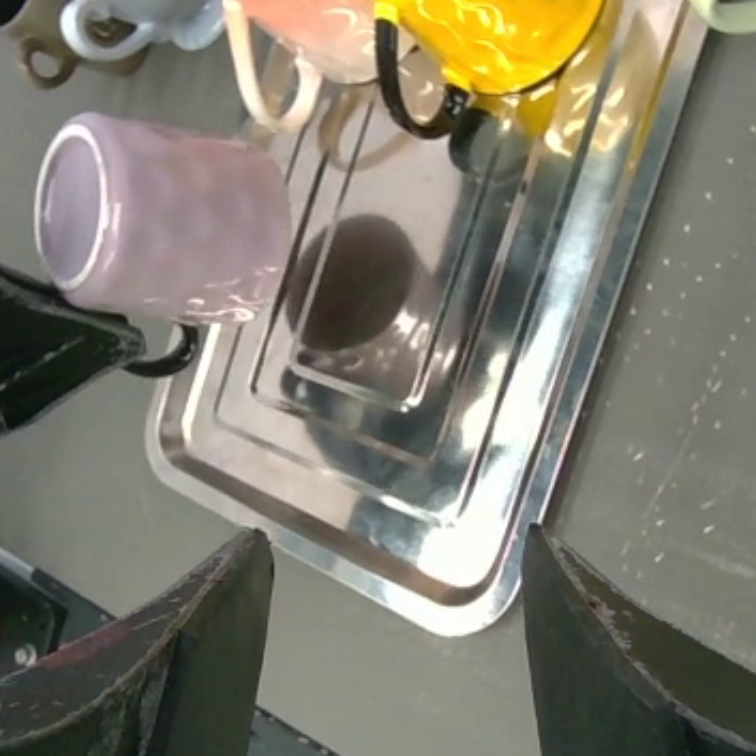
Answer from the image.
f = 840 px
<question>To reach the lilac ceramic mug located at (x=155, y=225) from the image centre, should the gripper move towards or away from the image's left edge?</question>
<answer>Towards</answer>
<question>If a hand at the photo's centre retreats from the lilac ceramic mug located at (x=155, y=225), does it go left or right?</question>
<answer>Right</answer>
